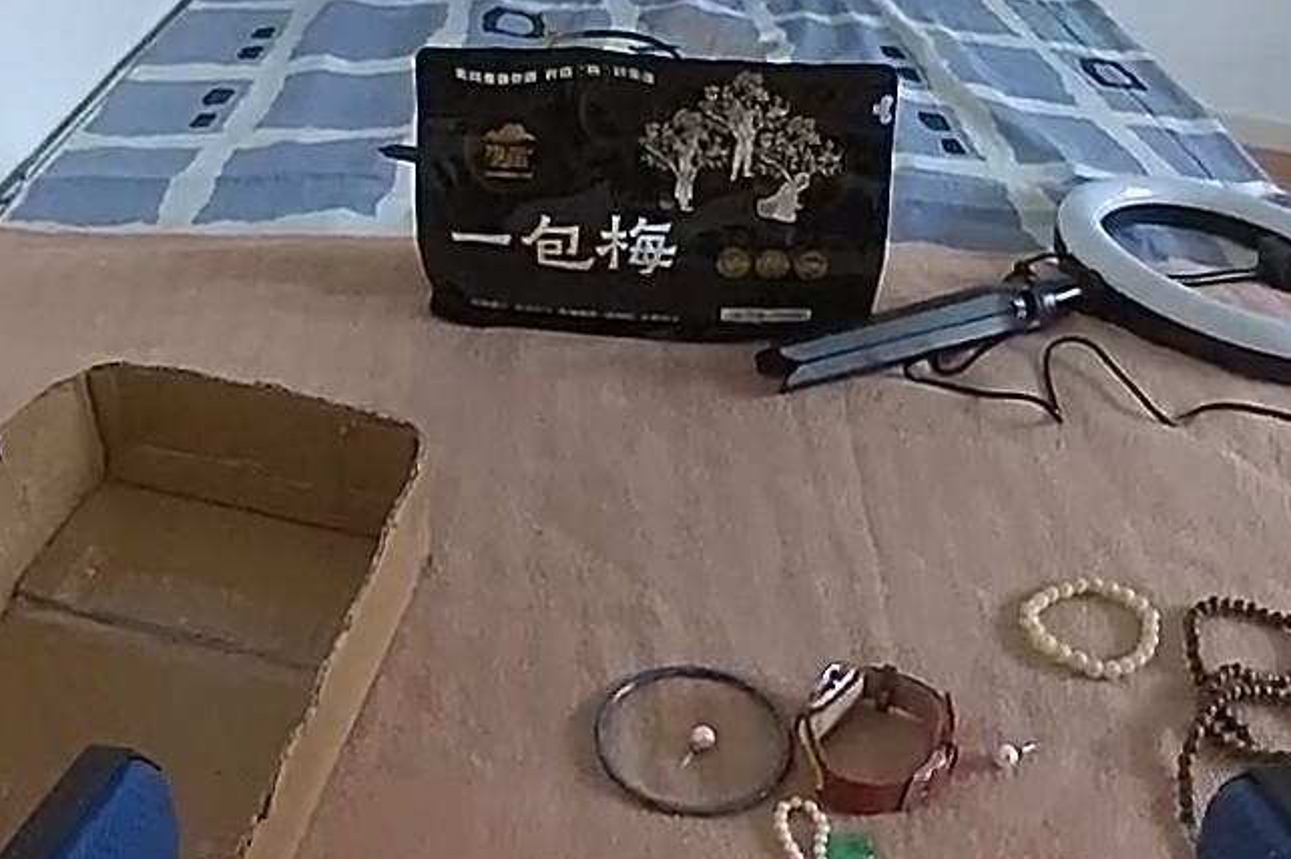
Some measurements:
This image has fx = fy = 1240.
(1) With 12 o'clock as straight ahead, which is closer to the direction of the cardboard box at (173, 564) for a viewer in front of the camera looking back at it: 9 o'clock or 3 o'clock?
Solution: 3 o'clock
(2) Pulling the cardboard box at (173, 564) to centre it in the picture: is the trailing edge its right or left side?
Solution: left
